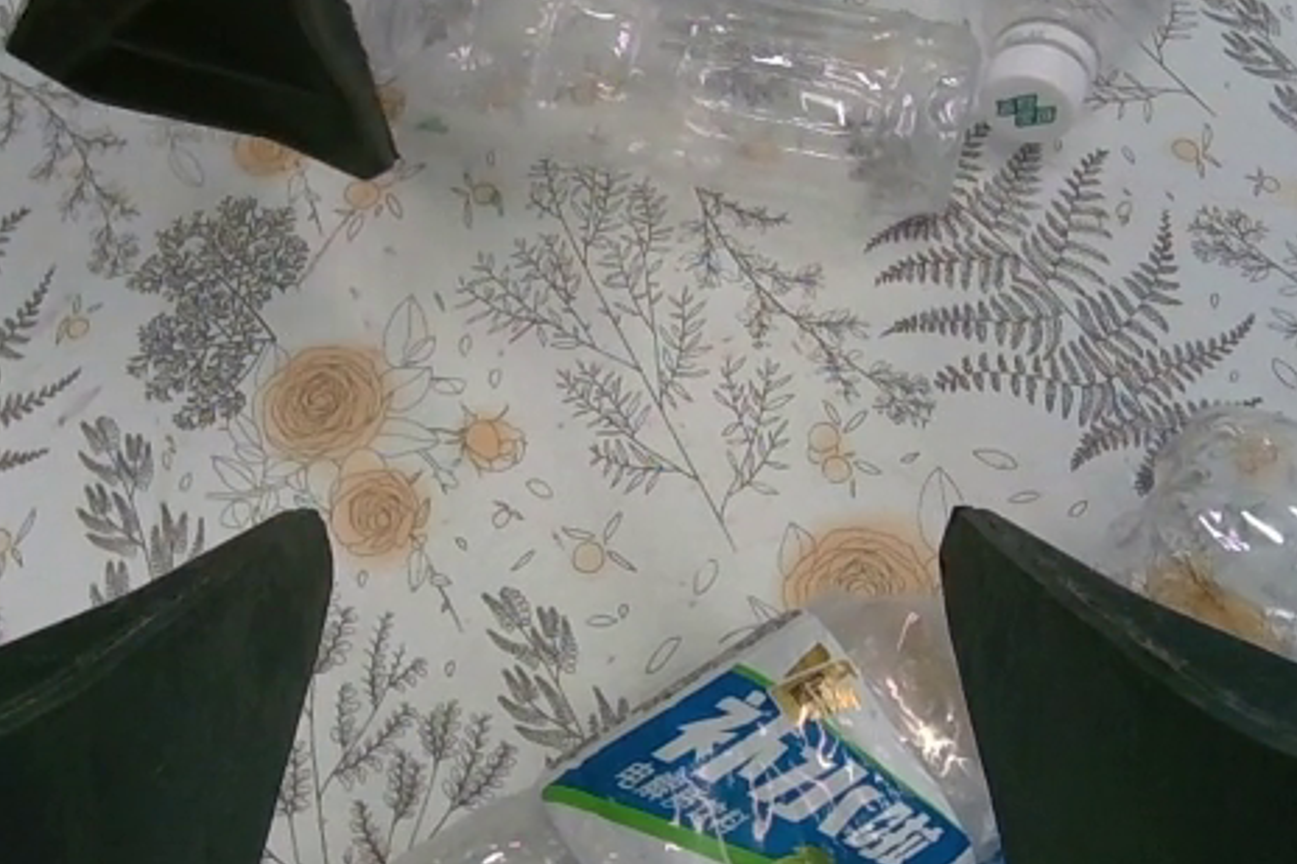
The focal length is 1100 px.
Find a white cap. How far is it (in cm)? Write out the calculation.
Position in the image: (1044, 62)
Opposite edges: (1018, 142), (1057, 25)
Size in the image = sqrt((1057 - 1018)**2 + (142 - 25)**2) = 123 px
Physical size ~ 3.5 cm
Depth = focal length * physical size / size in the image = 1100 * 3.5 / 123 = 31.3 cm
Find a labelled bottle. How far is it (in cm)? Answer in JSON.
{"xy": [1273, 535], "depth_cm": 24.0}
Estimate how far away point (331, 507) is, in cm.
32.4
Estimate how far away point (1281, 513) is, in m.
0.240
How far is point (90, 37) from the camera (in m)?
0.209
